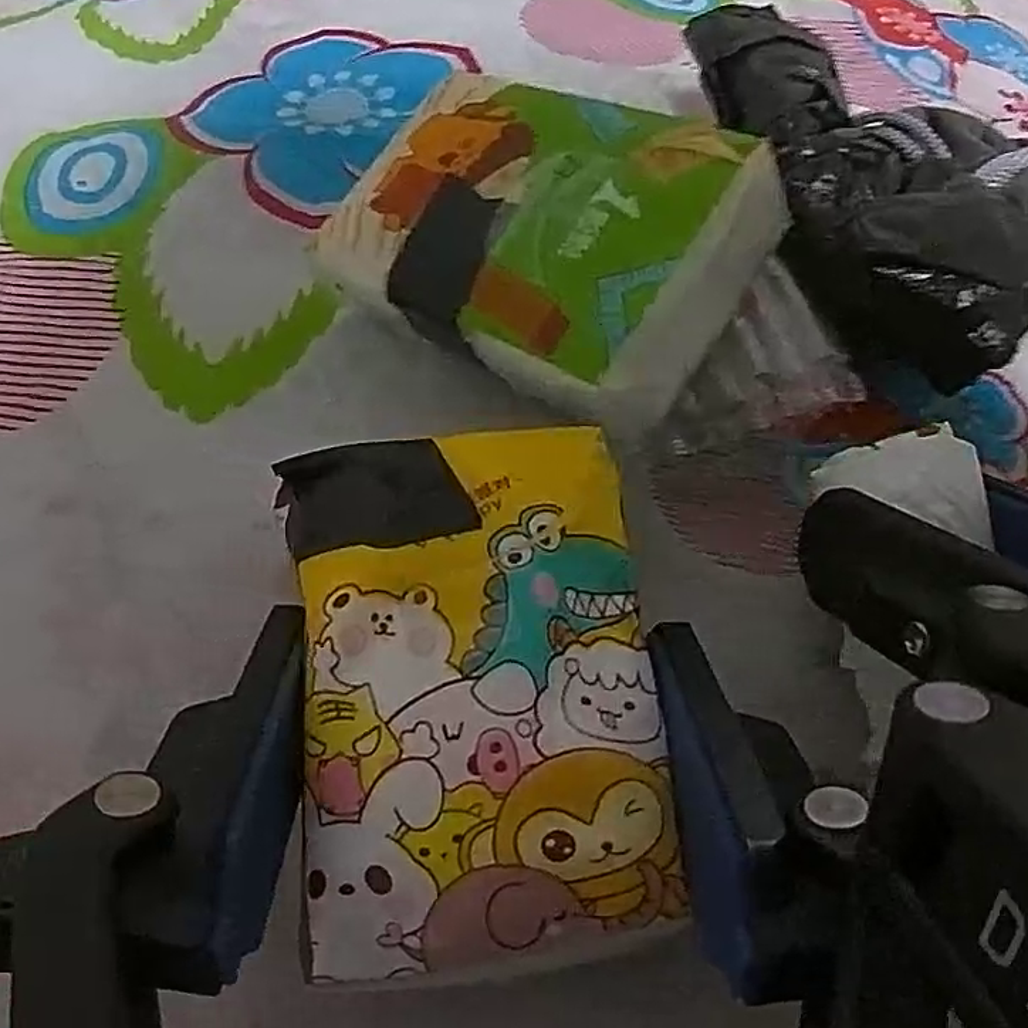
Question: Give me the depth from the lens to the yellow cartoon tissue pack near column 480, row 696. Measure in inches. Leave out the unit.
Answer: 3.9

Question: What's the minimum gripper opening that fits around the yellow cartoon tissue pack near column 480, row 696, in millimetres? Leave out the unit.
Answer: 42

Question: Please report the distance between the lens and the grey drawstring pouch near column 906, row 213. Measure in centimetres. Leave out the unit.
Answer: 14.4

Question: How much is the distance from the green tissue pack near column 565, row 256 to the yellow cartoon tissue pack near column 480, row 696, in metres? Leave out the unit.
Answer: 0.068

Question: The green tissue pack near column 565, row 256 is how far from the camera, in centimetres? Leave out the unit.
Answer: 13.4

